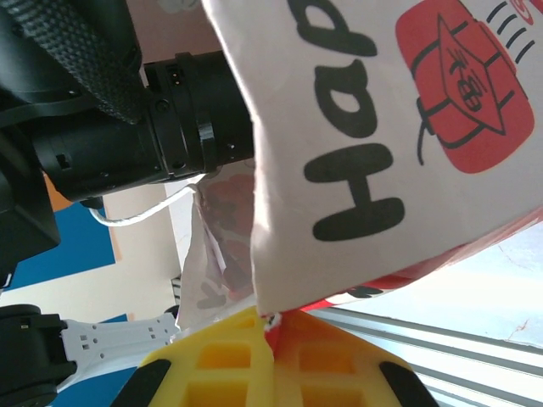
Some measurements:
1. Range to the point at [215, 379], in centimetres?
6
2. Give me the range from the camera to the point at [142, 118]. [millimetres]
143
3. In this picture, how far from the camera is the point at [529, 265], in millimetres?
248
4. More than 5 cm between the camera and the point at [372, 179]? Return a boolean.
True
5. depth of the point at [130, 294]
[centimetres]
81
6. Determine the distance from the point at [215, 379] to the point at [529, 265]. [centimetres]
28
